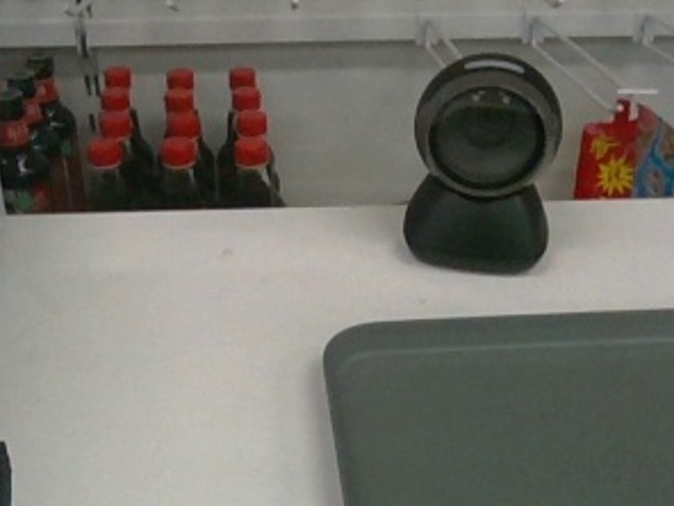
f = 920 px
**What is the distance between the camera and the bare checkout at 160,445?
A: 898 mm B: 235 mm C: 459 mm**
C

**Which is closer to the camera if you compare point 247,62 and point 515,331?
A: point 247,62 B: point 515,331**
B

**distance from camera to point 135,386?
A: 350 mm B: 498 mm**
B

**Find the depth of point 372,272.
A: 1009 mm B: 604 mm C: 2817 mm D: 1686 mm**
B

